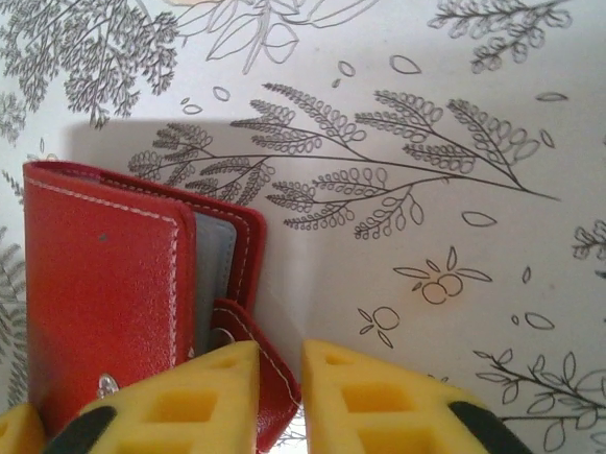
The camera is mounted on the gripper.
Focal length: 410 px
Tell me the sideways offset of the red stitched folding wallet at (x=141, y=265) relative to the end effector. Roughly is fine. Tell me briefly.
About 31 millimeters to the left, I think.
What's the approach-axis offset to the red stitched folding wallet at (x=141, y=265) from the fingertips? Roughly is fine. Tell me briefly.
7 millimeters ahead.
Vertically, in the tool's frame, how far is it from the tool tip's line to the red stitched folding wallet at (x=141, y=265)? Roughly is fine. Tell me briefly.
Around 21 millimeters up, I think.
